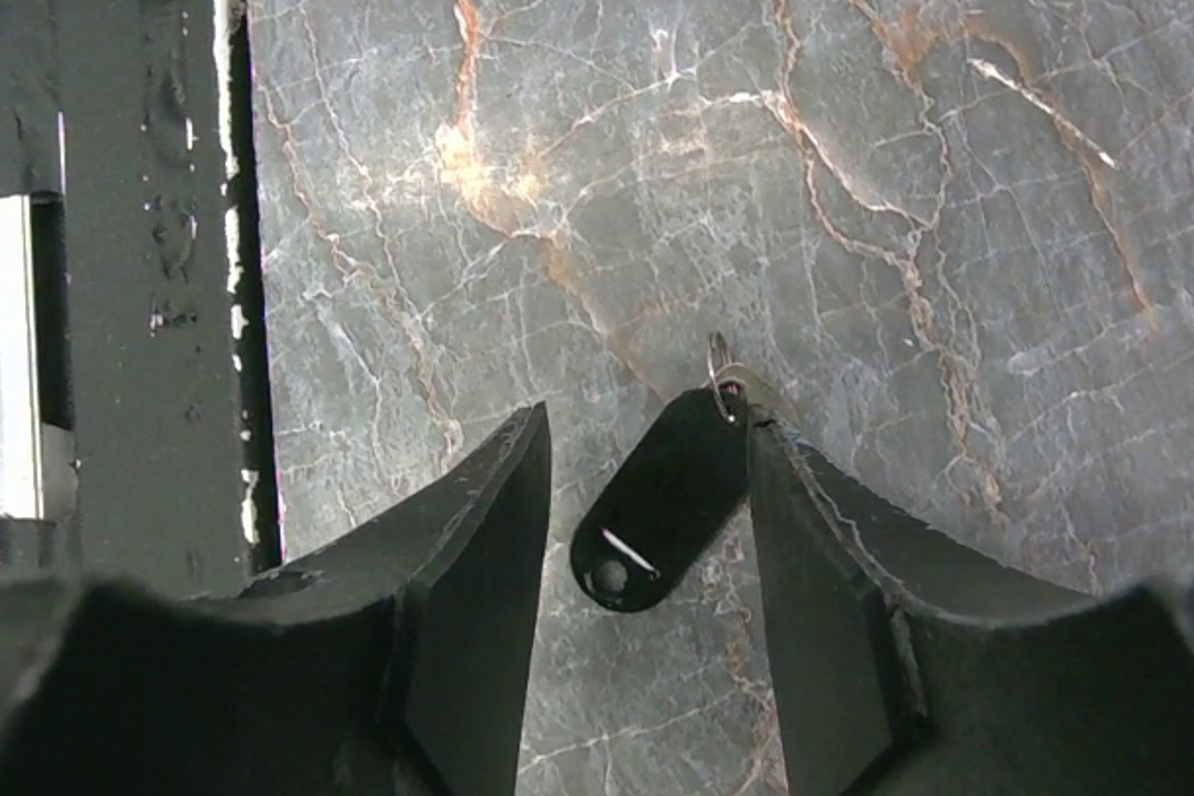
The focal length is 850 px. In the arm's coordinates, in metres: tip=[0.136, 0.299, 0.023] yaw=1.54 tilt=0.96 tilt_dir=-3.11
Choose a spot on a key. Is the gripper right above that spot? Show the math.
Key: at (669, 500)
Going straight down, the gripper lands at: (654, 420)
Error right in the image ≈ 0.002 m
Error up in the image ≈ -0.015 m
Image right, in the arm's axes = (cos(yaw), sin(yaw)) = (cos(1.54), sin(1.54)) = (0.031, 1.000)
Image up, in the arm's axes = (-sin(yaw), cos(yaw)) = (-1.000, 0.031)
Move = error right · image right + error up · image up = 0.002 · (0.031, 1.000) + (-0.015) · (-1.000, 0.031) = (0.015, 0.002) m
New position = tip + move = (0.136, 0.299) + (0.015, 0.002) = (0.151, 0.301) m
Length of the move = √(0.015² + 0.002²) = 0.015 m
Lined up (within 0.02 m)? 0.015 < 0.02, so yes
